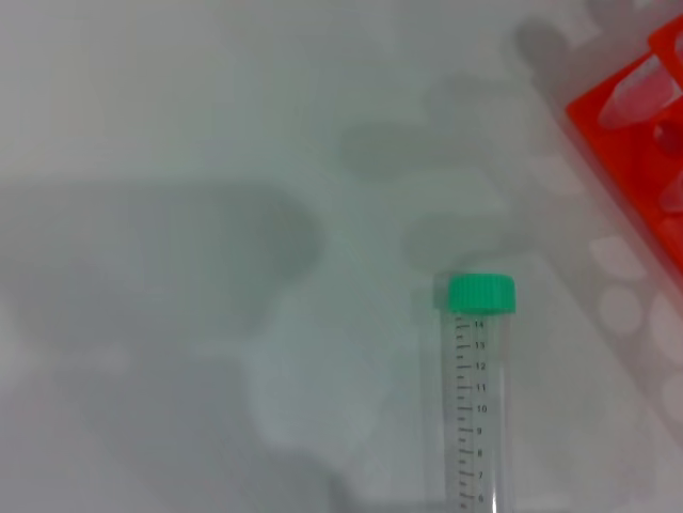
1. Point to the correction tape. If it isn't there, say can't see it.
can't see it
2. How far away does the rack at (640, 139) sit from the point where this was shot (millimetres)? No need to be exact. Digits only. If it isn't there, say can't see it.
219
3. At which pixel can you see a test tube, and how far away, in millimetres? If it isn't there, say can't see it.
(478, 394), 197 millimeters
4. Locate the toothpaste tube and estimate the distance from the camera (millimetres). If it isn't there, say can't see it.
can't see it
